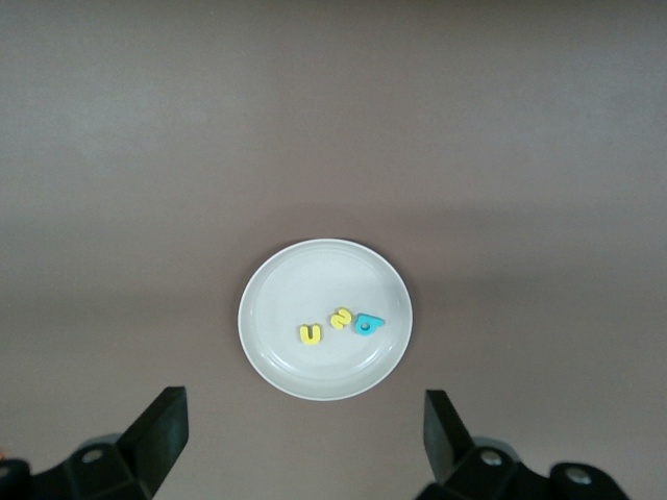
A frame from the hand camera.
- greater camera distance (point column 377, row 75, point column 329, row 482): point column 329, row 482
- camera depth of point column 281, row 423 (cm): 51
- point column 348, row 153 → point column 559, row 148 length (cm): 24
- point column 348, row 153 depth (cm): 44
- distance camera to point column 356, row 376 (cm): 49
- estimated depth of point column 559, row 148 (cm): 45
